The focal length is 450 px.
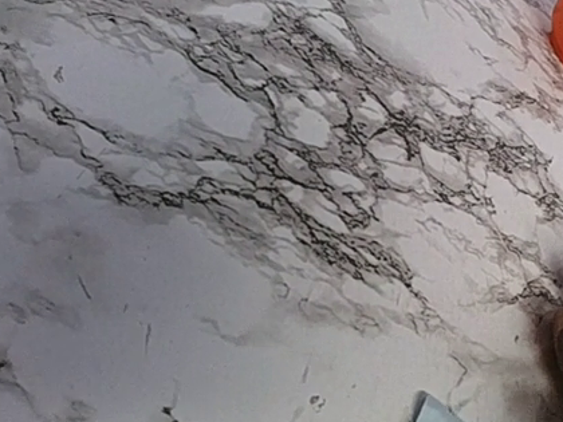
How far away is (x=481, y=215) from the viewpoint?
0.854 ft

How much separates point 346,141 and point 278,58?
56mm

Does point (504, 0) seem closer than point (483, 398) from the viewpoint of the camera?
No

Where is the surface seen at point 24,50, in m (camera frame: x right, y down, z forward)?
(-0.114, -0.072, 0.171)

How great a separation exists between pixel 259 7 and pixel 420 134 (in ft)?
0.385

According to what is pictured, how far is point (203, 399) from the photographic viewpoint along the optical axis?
164 mm

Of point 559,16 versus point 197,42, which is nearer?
point 197,42

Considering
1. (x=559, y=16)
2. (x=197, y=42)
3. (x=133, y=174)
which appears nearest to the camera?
(x=133, y=174)

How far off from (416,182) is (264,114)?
0.093m

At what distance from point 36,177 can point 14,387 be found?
81mm

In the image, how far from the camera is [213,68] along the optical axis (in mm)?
209

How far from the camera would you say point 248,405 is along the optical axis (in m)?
0.170

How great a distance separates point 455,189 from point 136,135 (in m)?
0.181

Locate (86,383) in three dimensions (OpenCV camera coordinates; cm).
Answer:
(-7.2, 6.3, 14.8)

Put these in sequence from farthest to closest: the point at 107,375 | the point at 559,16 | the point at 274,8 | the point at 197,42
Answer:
the point at 559,16, the point at 274,8, the point at 197,42, the point at 107,375

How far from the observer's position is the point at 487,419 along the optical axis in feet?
0.720

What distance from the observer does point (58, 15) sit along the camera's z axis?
0.182 metres

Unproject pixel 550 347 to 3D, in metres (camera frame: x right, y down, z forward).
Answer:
(0.181, 0.091, 0.259)

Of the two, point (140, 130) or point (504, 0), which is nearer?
point (140, 130)

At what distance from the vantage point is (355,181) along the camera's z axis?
0.225 meters

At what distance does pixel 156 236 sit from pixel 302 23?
0.147 meters

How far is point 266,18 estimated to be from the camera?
232 millimetres

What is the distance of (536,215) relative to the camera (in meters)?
0.289
